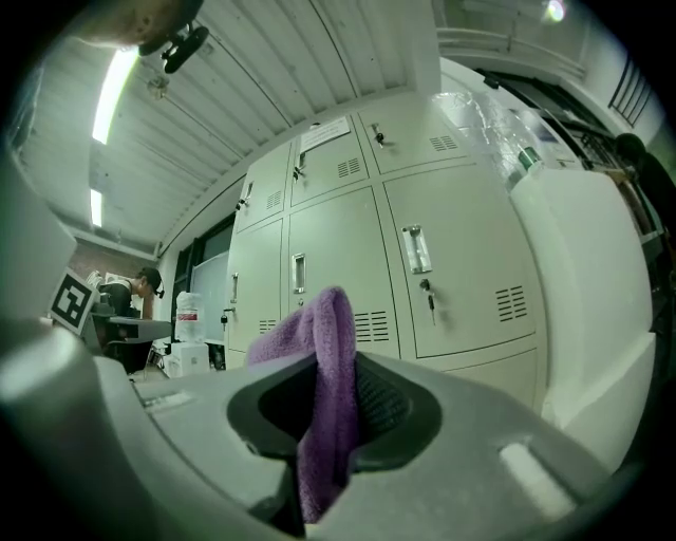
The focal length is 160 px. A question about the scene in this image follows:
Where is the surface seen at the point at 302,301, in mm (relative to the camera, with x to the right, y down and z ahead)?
(-92, 78, 395)

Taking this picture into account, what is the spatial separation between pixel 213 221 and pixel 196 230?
58.5 cm

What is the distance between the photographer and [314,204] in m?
0.46

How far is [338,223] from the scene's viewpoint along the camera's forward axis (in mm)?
406

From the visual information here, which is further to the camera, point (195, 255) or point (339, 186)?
point (195, 255)

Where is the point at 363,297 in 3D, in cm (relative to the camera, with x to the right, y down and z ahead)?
(5.4, 5.7, 33.9)

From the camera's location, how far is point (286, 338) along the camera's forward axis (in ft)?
0.39

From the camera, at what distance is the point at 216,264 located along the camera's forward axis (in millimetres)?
2117

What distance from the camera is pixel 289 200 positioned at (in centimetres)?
50.5

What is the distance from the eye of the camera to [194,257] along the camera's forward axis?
253.9cm

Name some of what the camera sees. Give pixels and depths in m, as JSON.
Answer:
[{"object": "cloth", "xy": [329, 360], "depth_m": 0.083}]

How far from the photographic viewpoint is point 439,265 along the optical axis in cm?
29.2

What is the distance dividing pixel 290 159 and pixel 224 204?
6.735ft

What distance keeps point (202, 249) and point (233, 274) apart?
317.4 cm

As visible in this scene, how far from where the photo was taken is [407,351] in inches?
11.05

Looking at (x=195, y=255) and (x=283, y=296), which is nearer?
(x=283, y=296)

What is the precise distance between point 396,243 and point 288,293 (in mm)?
299

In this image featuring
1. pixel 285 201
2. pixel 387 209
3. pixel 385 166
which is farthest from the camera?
pixel 285 201
